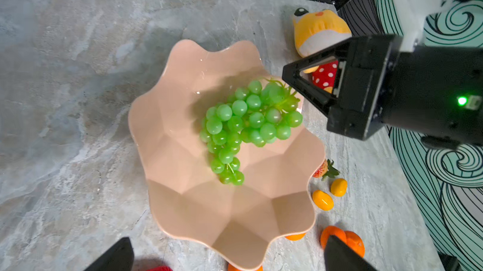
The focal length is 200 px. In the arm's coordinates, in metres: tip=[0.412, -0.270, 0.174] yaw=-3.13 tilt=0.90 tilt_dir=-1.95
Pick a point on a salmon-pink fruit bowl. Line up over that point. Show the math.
Salmon-pink fruit bowl: pixel (189, 194)
Where the gripper would land: (178, 229)
Offset right in the image ≈ 0.018 m
Offset up in the image ≈ 0.030 m
Image right, in the arm's axes = (cos(yaw), sin(yaw)) = (cos(-3.13), sin(-3.13)) = (-1.000, -0.012)
Image up, in the arm's axes = (-sin(yaw), cos(yaw)) = (0.012, -1.000)
Move = offset right · image right + offset up · image up = 0.018 · (-1.000, -0.012) + 0.030 · (0.012, -1.000) = (-0.018, -0.030) m
Goal = tip + move = (0.412, -0.270) + (-0.018, -0.030) = (0.394, -0.300) m
Distance to move = √((-0.018)² + (-0.030)²) = 0.035 m
Lined up before the move (within 0.02 m)? 0.035 ≥ 0.02, so no
